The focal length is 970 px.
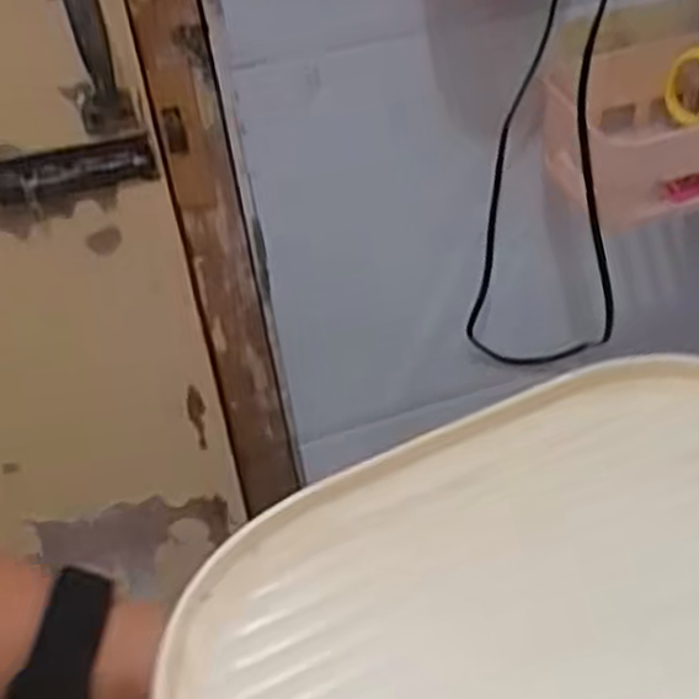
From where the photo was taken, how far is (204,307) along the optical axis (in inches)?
25.33

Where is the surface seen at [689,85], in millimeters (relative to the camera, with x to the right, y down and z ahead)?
(224, -173, 616)

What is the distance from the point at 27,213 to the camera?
0.55 m

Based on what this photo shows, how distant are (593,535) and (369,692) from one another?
0.249ft

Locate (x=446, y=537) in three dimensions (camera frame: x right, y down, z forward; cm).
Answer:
(2.8, 5.3, 27.2)

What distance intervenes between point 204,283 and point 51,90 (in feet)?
0.59

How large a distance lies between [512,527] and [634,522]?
3.5 centimetres

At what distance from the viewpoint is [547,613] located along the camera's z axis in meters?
0.26

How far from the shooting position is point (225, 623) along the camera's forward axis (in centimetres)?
26.2

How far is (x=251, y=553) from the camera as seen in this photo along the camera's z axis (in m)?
0.28

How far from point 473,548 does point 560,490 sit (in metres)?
0.03

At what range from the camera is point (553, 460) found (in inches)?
11.25

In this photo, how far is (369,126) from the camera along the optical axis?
0.60 metres

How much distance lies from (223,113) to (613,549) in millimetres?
394

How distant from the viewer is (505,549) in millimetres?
268

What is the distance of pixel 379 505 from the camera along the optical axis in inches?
11.06

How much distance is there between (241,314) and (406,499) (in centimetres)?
38.8

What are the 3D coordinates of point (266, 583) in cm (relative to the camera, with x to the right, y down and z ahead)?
(-2.2, 6.4, 26.9)
